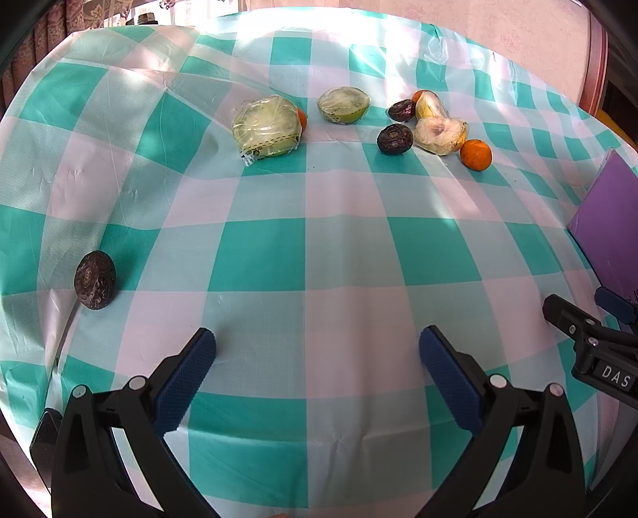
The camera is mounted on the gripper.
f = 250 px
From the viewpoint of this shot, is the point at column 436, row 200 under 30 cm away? yep
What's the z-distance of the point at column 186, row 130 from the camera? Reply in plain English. I'd estimate 16.5 cm.
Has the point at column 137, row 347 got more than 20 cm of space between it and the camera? nope
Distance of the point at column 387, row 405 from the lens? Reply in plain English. Roughly 9.5 cm from the viewpoint.
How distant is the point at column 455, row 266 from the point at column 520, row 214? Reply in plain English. roughly 12.4 cm
